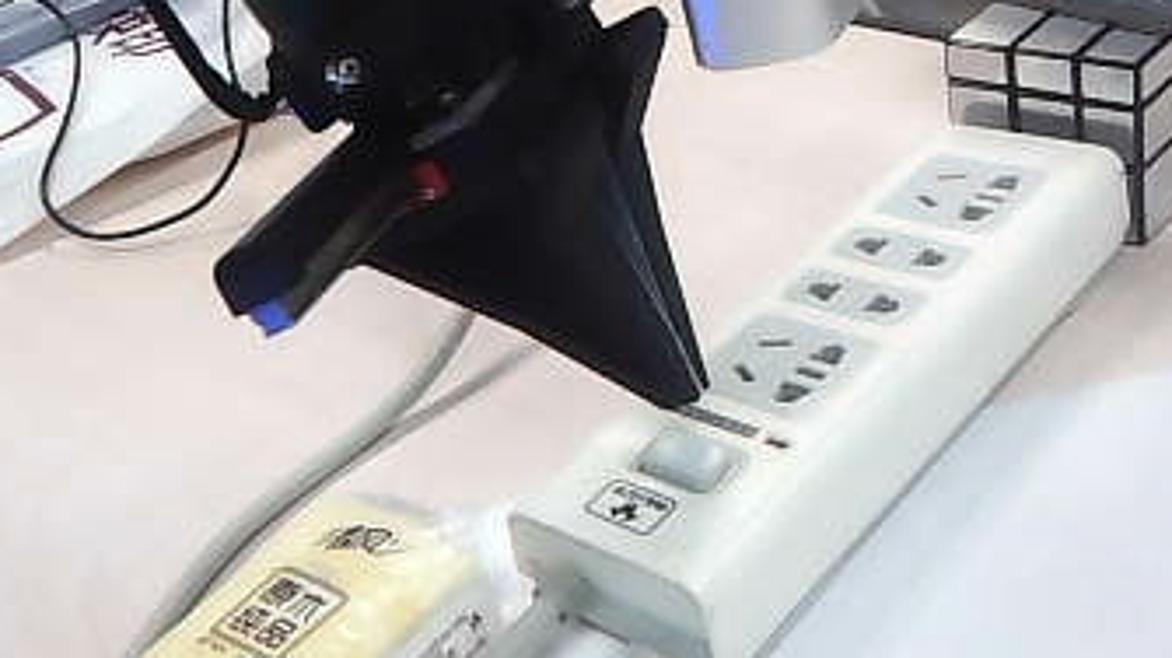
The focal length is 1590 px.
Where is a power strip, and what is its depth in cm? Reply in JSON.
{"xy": [697, 519], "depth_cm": 34.1}
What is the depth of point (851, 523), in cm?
35.6
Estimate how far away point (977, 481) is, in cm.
38.1
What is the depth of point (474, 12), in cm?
30.7
